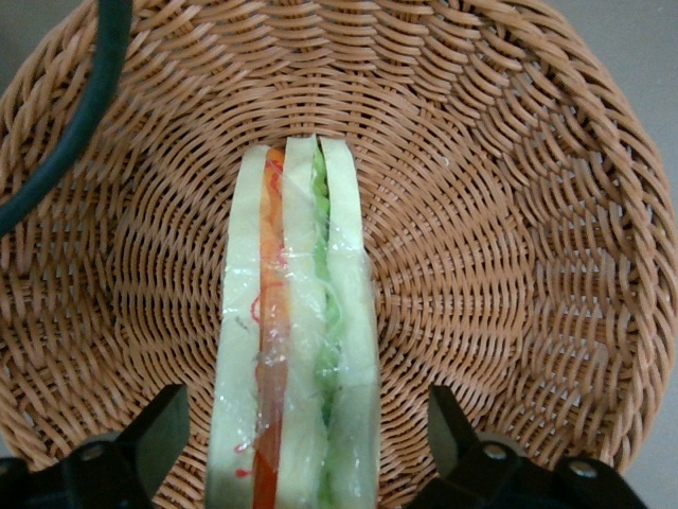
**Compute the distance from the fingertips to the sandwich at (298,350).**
4.9 centimeters

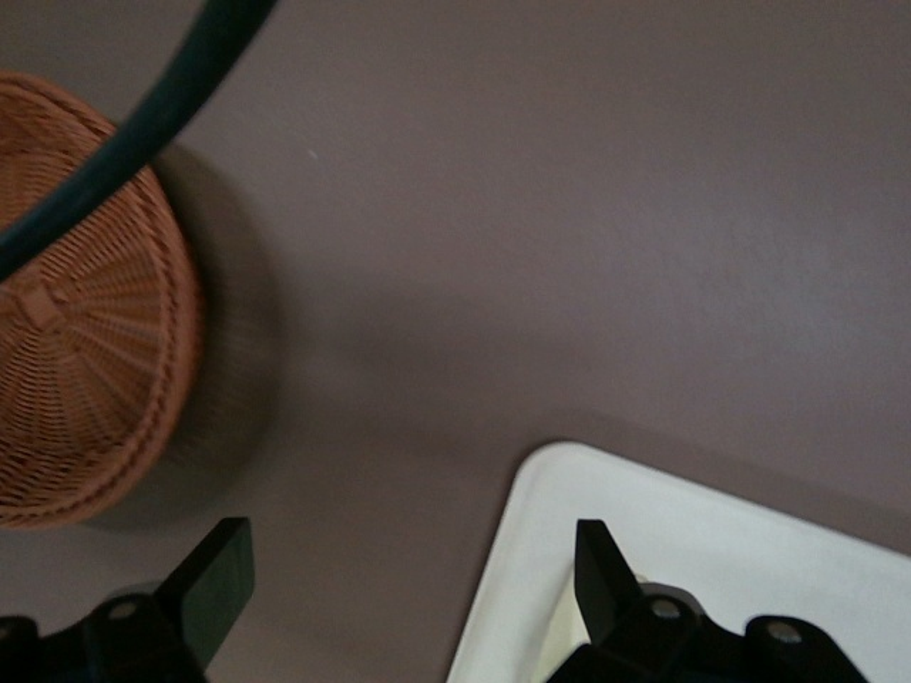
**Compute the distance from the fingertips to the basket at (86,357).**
33.8 centimeters

